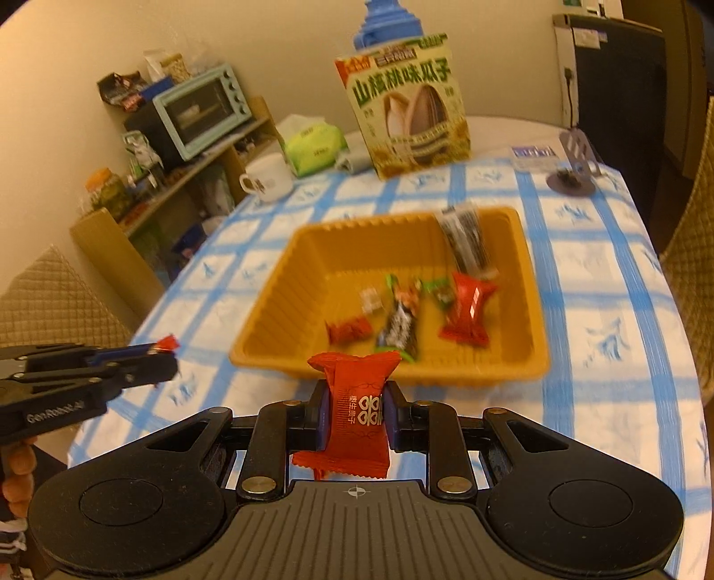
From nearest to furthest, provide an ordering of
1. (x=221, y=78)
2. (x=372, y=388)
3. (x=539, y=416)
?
1. (x=372, y=388)
2. (x=539, y=416)
3. (x=221, y=78)

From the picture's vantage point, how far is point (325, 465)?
0.420 feet

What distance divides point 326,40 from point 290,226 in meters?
0.985

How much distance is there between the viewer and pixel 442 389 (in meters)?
0.291

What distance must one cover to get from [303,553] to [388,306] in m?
0.341

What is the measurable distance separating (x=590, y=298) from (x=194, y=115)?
140.8cm

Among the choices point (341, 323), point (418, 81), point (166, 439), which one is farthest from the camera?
point (418, 81)

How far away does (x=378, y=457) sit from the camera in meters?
0.127

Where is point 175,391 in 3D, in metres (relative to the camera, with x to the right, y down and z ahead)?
(-0.239, 0.110, 0.385)

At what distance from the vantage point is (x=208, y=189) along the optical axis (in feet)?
4.257

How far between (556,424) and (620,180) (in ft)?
1.618

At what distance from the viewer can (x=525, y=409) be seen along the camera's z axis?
25.2cm

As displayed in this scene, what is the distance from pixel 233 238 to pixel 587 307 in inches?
23.54

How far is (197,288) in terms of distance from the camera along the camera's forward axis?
1.761ft

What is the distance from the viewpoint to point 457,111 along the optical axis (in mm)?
498

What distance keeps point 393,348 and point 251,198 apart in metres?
0.592

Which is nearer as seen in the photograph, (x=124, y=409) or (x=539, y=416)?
(x=539, y=416)

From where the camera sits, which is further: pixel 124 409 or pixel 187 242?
pixel 187 242

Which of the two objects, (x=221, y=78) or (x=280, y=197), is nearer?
(x=280, y=197)

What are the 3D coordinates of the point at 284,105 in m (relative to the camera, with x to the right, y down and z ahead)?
(-0.318, -0.905, 1.269)

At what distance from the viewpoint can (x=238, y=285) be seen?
1.635ft

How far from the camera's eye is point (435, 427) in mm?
81

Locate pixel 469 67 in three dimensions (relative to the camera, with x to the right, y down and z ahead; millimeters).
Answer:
(402, -860, 910)
